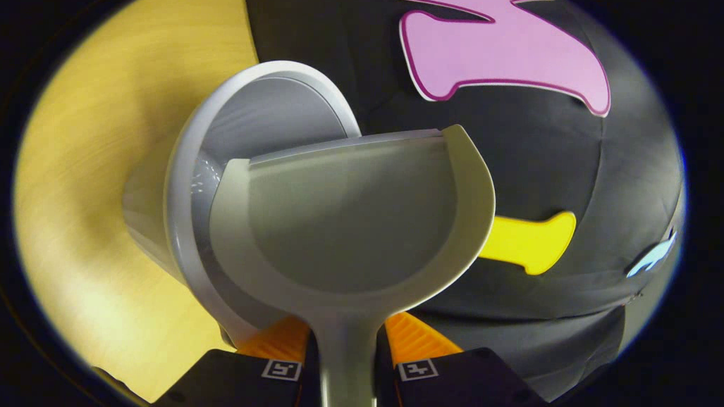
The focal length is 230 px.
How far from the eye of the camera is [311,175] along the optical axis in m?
0.163

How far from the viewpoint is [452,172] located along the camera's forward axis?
0.162m

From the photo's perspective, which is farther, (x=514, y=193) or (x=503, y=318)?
(x=503, y=318)

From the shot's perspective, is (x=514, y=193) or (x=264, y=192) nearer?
(x=264, y=192)

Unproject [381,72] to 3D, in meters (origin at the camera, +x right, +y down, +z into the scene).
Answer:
(0.029, -0.205, 0.263)

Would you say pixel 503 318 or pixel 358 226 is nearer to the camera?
pixel 358 226

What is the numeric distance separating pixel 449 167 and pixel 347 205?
0.084 meters

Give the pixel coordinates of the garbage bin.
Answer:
(263,122)

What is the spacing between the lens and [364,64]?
26.1 centimetres

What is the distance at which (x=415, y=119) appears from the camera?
0.294 metres

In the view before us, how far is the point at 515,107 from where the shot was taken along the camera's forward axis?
22.5 cm

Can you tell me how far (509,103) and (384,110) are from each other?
0.182 meters

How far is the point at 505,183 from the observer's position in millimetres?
284

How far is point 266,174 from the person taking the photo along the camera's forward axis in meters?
0.165

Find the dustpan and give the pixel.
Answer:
(347,227)

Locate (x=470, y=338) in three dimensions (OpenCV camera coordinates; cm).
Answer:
(30.7, 41.9, 46.3)

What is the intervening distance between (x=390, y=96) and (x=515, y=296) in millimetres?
514

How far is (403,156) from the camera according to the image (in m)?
0.163

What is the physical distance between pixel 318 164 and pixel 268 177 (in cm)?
4.2
